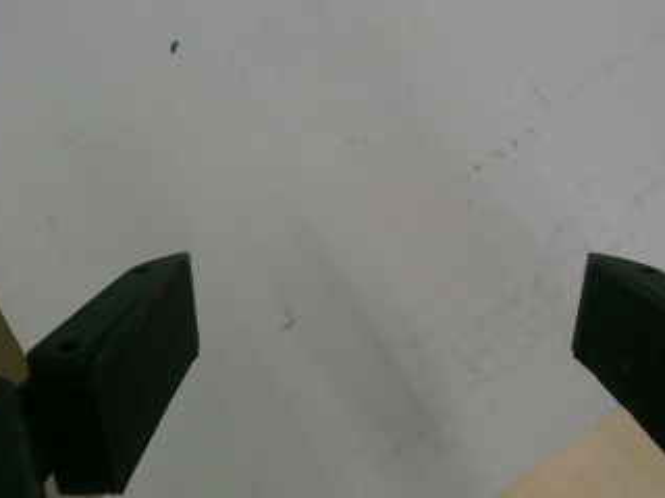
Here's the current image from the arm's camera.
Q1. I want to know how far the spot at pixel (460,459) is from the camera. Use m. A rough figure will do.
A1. roughly 0.18 m

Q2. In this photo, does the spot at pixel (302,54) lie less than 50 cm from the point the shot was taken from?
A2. yes

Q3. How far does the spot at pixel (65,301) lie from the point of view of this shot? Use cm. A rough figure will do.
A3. roughly 19 cm

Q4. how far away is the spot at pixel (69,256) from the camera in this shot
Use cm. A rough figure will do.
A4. roughly 20 cm

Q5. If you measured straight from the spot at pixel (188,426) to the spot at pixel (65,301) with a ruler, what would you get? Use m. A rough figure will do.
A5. roughly 0.07 m

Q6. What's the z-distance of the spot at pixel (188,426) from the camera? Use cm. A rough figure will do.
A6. roughly 19 cm

